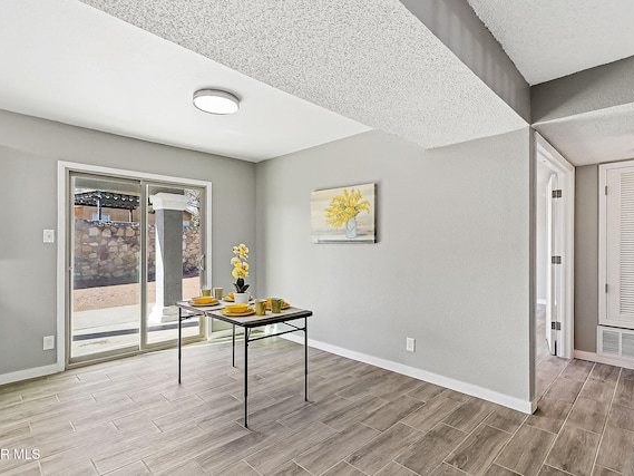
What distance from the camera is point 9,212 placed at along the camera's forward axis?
3.15m

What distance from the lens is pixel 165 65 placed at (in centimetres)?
233

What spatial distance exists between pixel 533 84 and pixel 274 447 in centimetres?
308

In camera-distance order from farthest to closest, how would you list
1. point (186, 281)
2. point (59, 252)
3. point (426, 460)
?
point (186, 281) > point (59, 252) > point (426, 460)

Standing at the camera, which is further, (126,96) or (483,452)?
(126,96)

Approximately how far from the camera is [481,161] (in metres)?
2.85

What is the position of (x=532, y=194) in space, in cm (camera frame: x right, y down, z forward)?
(162, -33, 260)

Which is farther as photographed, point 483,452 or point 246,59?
point 483,452

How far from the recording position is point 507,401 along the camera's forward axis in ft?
8.75

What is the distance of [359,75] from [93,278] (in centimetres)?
346

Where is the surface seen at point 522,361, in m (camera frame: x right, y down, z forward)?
(1.55, 0.94, 2.61)

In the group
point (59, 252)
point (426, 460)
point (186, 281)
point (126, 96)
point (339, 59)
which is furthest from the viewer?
point (186, 281)

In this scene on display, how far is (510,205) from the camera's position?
2682 mm

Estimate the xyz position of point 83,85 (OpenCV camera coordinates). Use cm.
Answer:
(-177, -115, 262)

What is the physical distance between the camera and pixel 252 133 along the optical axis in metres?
3.74

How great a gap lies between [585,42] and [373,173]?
1.95m

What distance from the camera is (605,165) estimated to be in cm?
363

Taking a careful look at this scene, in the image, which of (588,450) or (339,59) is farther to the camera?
(588,450)

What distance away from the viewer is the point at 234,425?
2397 mm

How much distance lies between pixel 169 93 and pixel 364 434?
9.53 feet

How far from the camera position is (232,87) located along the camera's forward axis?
265 centimetres

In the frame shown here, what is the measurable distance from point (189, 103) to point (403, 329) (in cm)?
284

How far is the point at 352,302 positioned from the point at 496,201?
1798 mm
